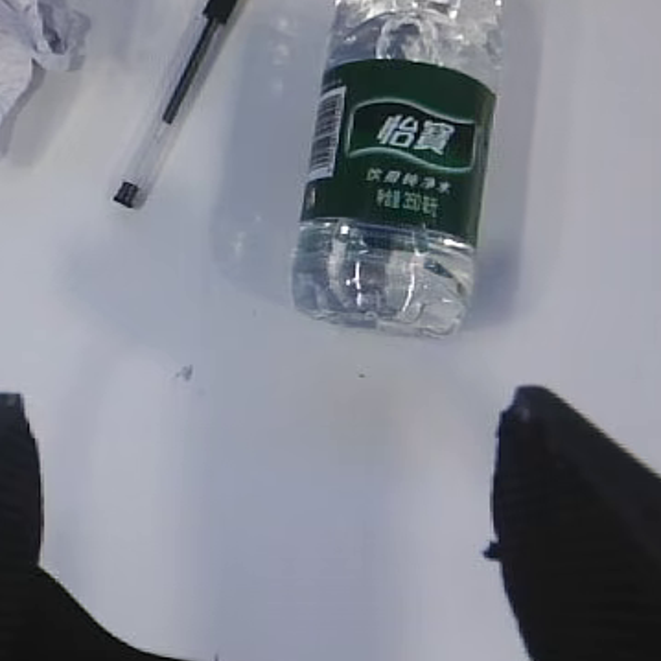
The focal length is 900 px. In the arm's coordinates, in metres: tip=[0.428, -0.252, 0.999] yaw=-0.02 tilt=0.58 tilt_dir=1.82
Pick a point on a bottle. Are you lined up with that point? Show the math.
Bottle: pixel (404, 133)
Where the gripper would land: (351, 369)
Gap right in the image ≈ 0.022 m
Gap up in the image ≈ 0.074 m
Image right, in the arm's axes = (cos(yaw), sin(yaw)) = (cos(-0.02), sin(-0.02)) = (1.000, -0.020)
Image up, in the arm's axes = (-sin(yaw), cos(yaw)) = (0.020, 1.000)
Move = gap right * image right + gap up * image up = 0.022 * (1.000, -0.020) + 0.074 * (0.020, 1.000) = (0.023, 0.074) m
Goal = tip + move = (0.428, -0.252) + (0.023, 0.074) = (0.451, -0.178) m
Distance to move = sqrt(0.023^2 + 0.074^2) = 0.077 m
Lined up (within 0.02 m)? 0.077 >= 0.02, so no
